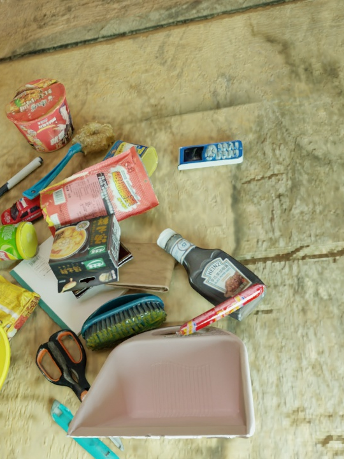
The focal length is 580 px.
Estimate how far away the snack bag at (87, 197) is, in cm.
108.3
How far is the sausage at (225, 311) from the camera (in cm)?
87.9
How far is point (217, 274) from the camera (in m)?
0.930
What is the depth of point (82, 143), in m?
1.174
